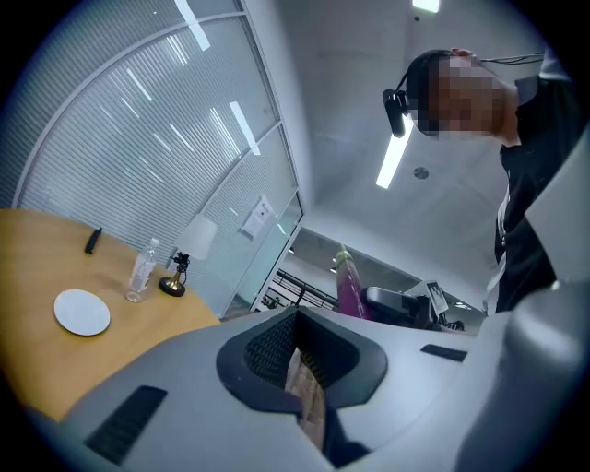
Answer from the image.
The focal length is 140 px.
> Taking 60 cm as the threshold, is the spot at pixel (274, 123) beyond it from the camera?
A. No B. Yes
B.
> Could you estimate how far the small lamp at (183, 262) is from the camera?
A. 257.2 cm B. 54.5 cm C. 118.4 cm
B.
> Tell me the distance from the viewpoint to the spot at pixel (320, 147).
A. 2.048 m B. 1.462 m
A.
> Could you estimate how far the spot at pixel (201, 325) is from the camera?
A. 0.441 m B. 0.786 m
A.
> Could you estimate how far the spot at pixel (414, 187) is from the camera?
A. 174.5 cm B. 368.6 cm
A.
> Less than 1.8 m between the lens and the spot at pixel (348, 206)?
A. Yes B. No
B.
